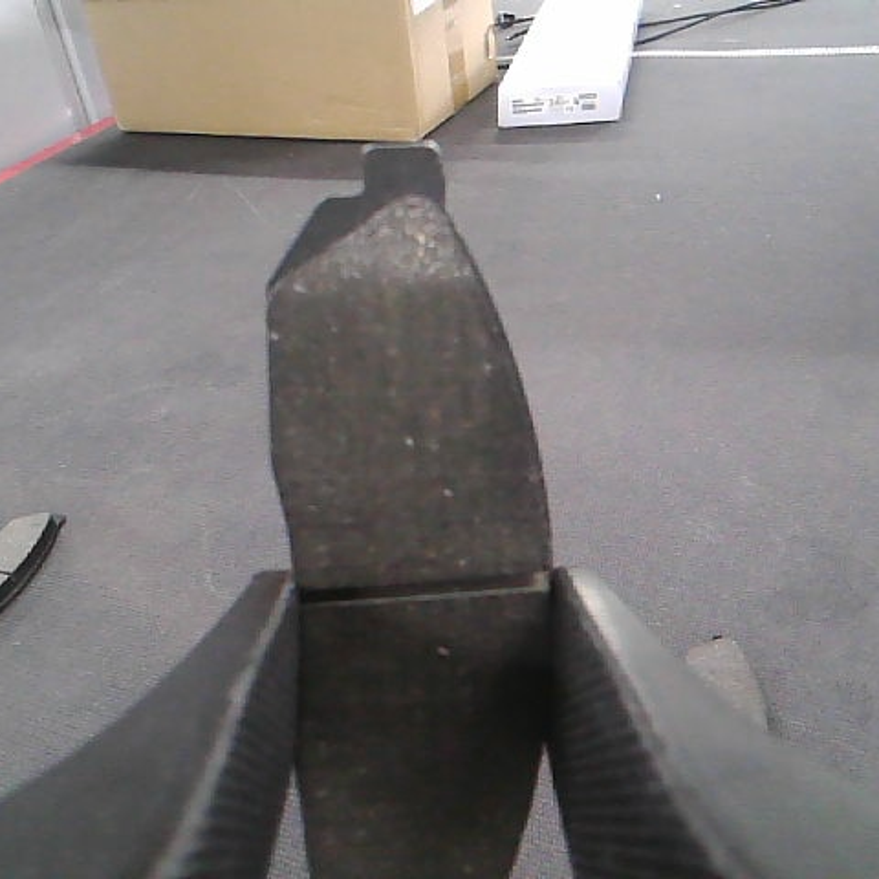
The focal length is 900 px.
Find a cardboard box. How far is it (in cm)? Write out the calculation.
Pixel: (268, 68)
Edge pixels: (103, 70), (495, 70)
Size in the image = 495 - 103 = 392 px
Physical size ≈ 50.9 cm
Depth = focal length * physical size / size in the image = 900 * 50.9 / 392 = 116.9 cm
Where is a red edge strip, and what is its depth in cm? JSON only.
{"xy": [52, 151], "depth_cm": 123.0}
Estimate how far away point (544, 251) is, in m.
0.777
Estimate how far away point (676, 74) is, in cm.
114.9
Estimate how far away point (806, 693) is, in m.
0.386
